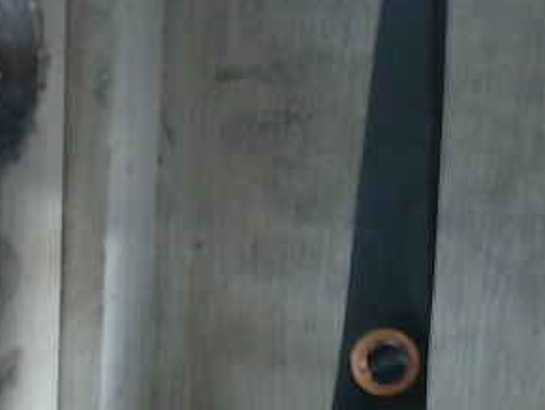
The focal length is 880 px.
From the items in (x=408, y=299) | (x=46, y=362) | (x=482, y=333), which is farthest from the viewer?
(x=482, y=333)

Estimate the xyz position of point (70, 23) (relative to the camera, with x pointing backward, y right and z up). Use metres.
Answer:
(-0.183, -0.041, 0.036)

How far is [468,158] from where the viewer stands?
0.208 metres

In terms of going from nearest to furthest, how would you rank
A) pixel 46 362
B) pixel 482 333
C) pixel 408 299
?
1. pixel 408 299
2. pixel 46 362
3. pixel 482 333

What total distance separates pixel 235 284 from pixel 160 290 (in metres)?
0.019

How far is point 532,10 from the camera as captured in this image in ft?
0.665

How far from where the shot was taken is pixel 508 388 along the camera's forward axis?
21.1 cm

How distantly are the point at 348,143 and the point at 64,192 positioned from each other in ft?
0.224

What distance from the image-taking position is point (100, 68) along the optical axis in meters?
0.184

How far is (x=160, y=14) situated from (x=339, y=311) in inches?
3.28

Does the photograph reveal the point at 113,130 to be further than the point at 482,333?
No

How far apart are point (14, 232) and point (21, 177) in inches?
0.40

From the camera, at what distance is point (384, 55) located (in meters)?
0.140

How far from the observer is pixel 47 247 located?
178 millimetres

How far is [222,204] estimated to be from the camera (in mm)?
219

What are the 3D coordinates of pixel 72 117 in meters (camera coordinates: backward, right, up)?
(-0.184, -0.041, 0.018)

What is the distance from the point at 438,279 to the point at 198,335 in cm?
6.2

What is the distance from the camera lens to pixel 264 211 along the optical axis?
218 mm

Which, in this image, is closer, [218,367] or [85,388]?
[85,388]

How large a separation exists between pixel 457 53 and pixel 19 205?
0.105m

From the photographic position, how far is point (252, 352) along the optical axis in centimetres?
22.1

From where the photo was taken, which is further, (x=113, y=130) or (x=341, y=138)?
(x=341, y=138)

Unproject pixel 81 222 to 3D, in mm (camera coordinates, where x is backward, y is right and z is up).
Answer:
(-186, -40, -4)
